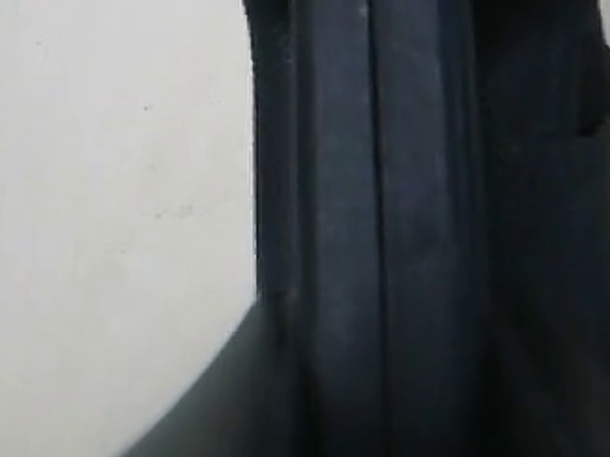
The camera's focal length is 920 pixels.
| camera range to point (453, 450) (m) | 0.10 |
| camera range to point (4, 118) (m) | 0.48 |
| camera range to point (405, 324) (m) | 0.10 |
| camera range to point (429, 381) (m) | 0.10 |
| camera range to point (414, 128) (m) | 0.10 |
| camera range to point (70, 77) (m) | 0.47 |
